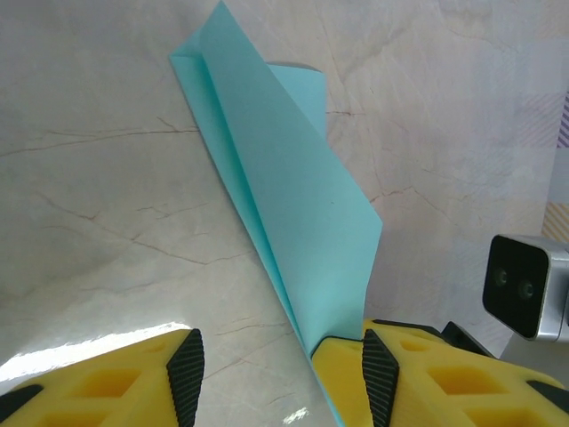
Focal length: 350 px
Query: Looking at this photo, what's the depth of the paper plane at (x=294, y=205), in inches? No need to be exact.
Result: 5 inches
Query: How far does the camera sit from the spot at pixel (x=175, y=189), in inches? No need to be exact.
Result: 5 inches
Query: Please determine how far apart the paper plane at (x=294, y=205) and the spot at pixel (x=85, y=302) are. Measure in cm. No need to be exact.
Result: 8 centimetres
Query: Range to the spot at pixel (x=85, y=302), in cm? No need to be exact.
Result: 11 centimetres
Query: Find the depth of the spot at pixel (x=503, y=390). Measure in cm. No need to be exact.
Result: 6 centimetres
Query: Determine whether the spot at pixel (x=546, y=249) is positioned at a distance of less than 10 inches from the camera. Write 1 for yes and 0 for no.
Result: 1
